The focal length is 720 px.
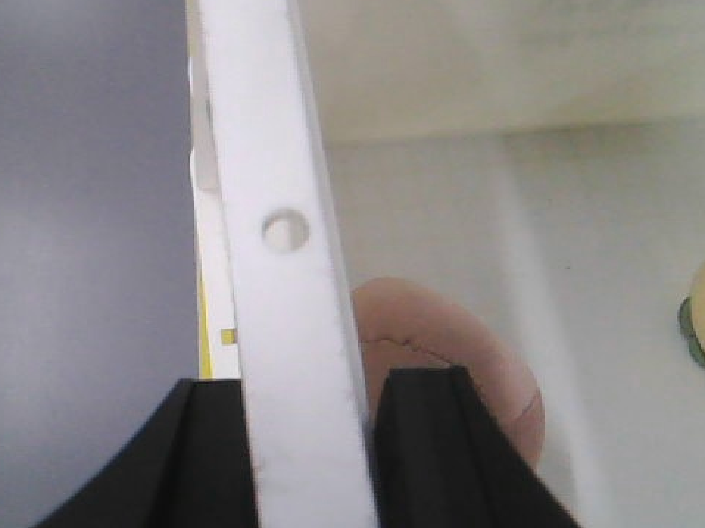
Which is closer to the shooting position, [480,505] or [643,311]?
[480,505]

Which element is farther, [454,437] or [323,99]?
[323,99]

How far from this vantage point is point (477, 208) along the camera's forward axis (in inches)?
14.17

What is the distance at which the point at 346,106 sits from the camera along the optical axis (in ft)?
1.062

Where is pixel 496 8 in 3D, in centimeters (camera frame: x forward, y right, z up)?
(27.5, 5.4, 9.7)

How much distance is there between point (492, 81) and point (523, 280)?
0.091 meters

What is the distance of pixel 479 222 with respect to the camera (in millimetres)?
356

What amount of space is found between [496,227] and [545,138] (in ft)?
0.203

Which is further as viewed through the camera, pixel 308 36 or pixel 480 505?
pixel 308 36

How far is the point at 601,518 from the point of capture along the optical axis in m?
0.304

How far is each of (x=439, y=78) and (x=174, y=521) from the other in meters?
0.256

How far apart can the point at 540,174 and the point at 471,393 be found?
0.294 metres

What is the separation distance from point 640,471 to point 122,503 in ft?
0.952

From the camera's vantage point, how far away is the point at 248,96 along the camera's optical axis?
105mm

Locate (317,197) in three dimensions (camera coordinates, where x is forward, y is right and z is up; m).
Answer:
(0.099, -0.005, 0.009)

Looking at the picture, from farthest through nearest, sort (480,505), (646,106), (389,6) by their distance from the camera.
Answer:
(646,106) → (389,6) → (480,505)

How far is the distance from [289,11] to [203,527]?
7.4 centimetres

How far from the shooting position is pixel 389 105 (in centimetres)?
32.7

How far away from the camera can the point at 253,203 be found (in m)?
0.098

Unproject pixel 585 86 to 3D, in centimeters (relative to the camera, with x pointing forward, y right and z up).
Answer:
(34.4, 10.8, 8.4)

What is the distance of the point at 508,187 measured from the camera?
37.2 centimetres

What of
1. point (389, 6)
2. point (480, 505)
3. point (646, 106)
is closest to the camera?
point (480, 505)

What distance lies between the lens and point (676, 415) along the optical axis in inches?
13.09
